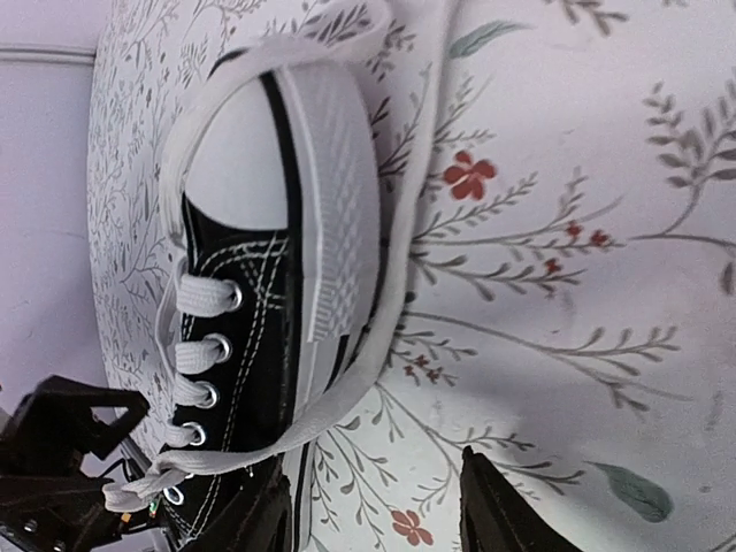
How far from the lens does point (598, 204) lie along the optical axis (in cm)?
7.7

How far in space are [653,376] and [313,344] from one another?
88 mm

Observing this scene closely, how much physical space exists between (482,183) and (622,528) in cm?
10.1

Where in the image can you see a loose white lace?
(385, 300)

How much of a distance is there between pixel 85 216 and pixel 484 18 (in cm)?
75.4

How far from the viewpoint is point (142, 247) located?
11.69 inches

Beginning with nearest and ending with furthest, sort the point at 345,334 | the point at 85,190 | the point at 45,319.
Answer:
the point at 345,334, the point at 45,319, the point at 85,190

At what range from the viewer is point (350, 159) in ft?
0.31

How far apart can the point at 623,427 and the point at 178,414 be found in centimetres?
12.7

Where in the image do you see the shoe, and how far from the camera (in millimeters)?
(247, 288), 101 millimeters

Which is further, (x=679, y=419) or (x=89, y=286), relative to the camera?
(x=89, y=286)

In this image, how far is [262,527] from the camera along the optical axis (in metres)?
0.07

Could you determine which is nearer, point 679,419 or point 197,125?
point 679,419

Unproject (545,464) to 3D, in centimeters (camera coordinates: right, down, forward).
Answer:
(4.7, 5.1, 8.9)

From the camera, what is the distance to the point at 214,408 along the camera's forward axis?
0.359 ft

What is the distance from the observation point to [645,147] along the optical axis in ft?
0.22

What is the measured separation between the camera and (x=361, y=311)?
4.47 inches

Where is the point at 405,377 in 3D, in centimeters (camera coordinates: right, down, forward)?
(1.1, 3.2, 11.9)

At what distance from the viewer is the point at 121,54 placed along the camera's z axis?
0.36 m
